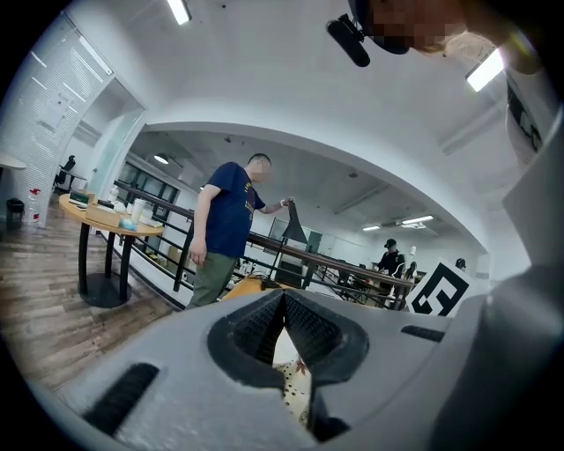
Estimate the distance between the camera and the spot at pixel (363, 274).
It's about 114 centimeters away.
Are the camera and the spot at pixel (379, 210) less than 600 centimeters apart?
Yes.
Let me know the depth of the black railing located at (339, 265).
Approximately 115 centimeters.
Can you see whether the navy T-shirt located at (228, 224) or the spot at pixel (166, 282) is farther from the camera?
The spot at pixel (166, 282) is further away.
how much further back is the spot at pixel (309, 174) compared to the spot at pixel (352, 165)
Close to 276 centimeters.
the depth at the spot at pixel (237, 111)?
Its depth is about 134 centimeters.
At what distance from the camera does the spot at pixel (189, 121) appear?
It's about 136 centimeters away.
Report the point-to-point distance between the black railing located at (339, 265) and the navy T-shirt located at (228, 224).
Roughly 102 centimeters.
